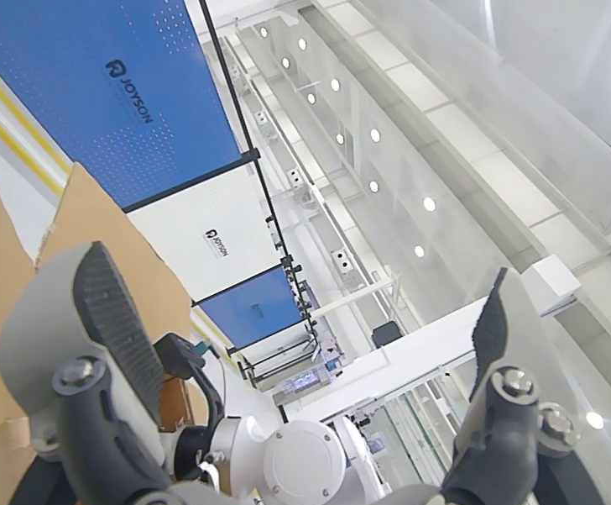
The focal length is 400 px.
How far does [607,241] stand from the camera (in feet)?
23.43

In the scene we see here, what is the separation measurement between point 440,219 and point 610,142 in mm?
3484

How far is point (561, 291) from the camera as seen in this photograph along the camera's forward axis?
6.75 m

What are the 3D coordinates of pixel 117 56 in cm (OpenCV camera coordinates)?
(-94.4, -98.5, 198.3)

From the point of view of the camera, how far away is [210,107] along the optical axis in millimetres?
2369

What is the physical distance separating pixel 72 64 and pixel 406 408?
8376mm

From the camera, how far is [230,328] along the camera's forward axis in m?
4.58

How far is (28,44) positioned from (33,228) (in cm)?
85.7

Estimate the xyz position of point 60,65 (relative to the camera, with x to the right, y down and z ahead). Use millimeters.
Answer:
(-1201, -919, 1920)

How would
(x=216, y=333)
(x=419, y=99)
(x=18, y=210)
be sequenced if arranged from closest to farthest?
(x=18, y=210) < (x=216, y=333) < (x=419, y=99)

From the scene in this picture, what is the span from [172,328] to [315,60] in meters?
11.12

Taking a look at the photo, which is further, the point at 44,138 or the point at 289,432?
the point at 44,138

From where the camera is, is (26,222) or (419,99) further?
(419,99)

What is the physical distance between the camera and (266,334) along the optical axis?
5.01 m

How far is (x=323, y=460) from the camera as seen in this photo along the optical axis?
0.35 meters

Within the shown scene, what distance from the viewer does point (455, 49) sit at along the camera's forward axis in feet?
27.47

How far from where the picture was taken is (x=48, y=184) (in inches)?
86.28

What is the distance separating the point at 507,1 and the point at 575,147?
2883mm

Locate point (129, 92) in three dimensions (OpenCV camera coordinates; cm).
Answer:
(-94.9, -86.3, 214.1)

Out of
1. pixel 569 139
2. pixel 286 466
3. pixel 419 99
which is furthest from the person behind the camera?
pixel 419 99

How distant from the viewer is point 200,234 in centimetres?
318.5

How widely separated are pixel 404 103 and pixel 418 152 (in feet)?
4.18

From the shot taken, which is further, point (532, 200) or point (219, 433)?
point (532, 200)
